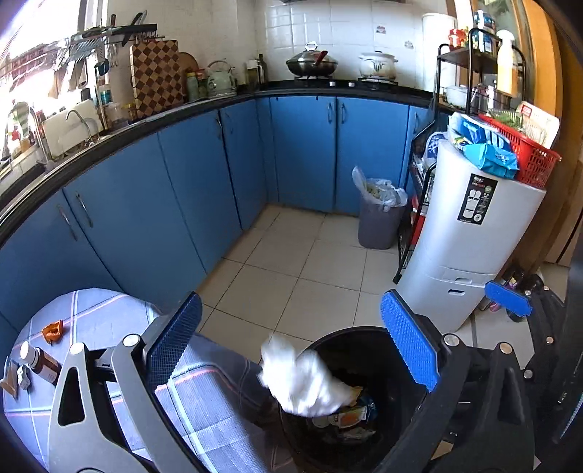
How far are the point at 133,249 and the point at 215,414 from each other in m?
0.646

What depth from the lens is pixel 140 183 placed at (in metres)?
0.588

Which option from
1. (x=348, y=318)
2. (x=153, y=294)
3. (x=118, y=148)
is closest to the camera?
(x=118, y=148)

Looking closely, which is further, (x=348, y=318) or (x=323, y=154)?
(x=323, y=154)

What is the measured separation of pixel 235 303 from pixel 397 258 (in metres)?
0.859

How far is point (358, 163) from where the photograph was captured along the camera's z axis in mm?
1159

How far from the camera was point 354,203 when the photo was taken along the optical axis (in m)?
1.331

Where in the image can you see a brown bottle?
(40,362)

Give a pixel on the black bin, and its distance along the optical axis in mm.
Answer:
[364,335], 296 mm

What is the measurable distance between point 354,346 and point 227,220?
3.106ft

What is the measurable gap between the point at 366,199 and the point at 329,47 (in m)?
1.182

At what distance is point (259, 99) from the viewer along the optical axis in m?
1.107

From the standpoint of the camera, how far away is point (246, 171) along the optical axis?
1.196m

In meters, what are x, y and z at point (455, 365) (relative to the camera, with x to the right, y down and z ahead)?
(0.054, 0.043, 0.049)

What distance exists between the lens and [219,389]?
0.176 meters

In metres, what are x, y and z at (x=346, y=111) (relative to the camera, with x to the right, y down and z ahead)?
(0.285, -0.628, 1.002)

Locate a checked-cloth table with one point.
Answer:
(91, 328)

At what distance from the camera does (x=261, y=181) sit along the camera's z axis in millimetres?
1385

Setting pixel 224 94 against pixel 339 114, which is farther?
pixel 224 94

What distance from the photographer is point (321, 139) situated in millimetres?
1142
